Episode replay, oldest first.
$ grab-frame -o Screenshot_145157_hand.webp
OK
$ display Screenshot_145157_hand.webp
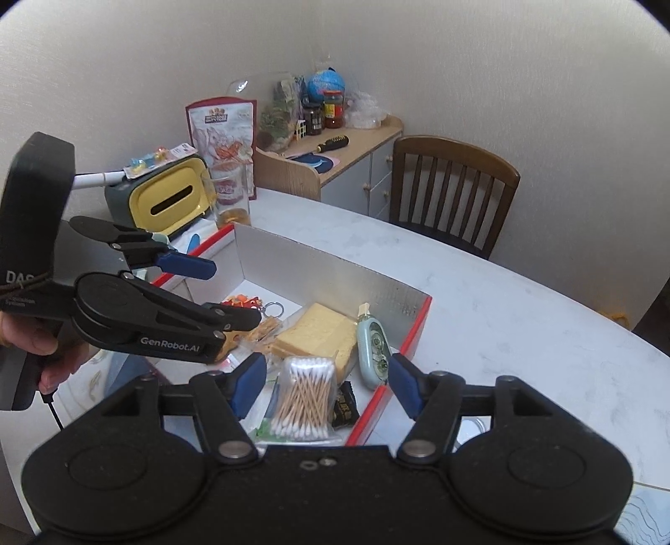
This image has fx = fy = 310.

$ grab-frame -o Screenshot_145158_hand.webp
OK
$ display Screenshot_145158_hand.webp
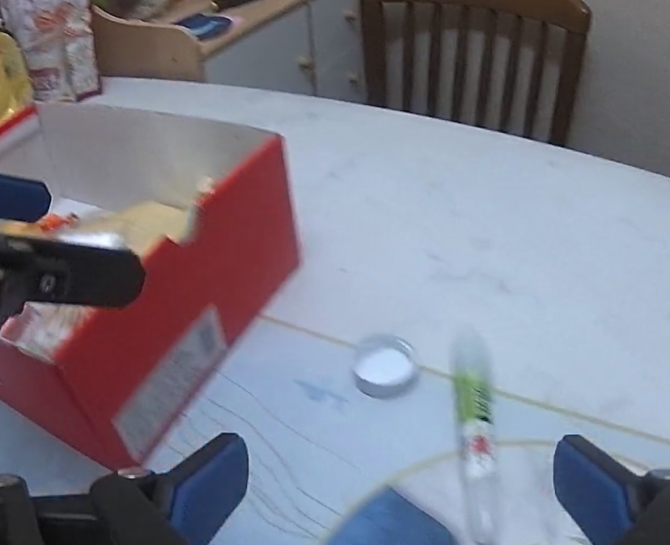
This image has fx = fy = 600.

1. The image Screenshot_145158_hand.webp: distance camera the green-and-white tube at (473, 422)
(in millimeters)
312 mm.
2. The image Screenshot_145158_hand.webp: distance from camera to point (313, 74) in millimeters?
1036 mm.
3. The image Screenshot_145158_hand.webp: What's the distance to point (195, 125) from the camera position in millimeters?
415 mm.
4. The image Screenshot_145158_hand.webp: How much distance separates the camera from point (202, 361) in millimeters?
363 mm.
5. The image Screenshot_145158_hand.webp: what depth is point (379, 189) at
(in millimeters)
518 mm.
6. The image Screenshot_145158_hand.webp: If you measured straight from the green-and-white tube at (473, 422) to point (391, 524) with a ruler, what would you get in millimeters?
71 mm.
